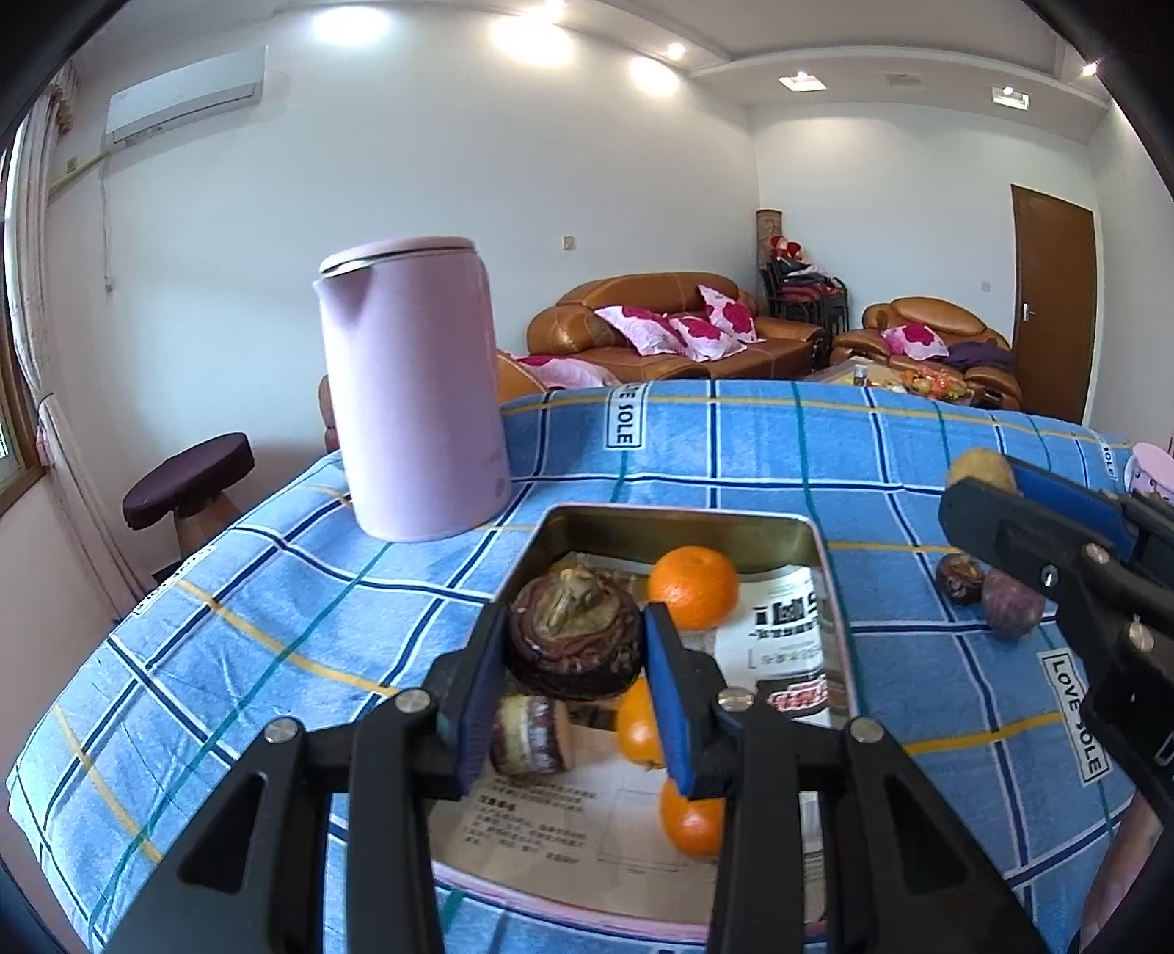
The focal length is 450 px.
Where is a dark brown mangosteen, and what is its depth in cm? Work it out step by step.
Pixel: (574, 635)
Opposite edges: (574, 561), (574, 700)
Span in pixels = 700 - 561 = 139 px
Actual span ≈ 3.5 cm
Distance from the camera = focal length × actual span / span in pixels = 450 × 3.5 / 139 = 11.3 cm
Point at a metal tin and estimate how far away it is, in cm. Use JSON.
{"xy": [676, 517], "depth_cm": 24.1}
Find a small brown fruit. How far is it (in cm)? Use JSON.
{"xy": [529, 736], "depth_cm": 14.5}
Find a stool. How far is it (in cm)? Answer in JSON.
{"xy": [187, 481], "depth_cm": 108.7}
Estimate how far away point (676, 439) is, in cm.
37.1
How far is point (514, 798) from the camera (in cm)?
14.7
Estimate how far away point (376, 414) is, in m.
0.279
